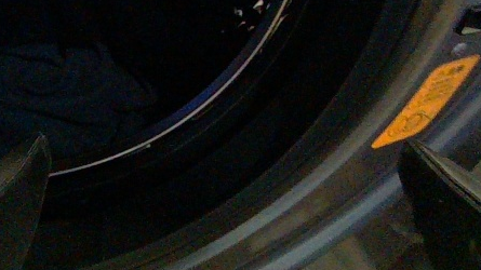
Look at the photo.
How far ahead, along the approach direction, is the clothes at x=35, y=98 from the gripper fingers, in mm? 226 millimetres
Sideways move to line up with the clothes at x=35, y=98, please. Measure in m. left 0.132 metres
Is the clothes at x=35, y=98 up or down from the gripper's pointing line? down
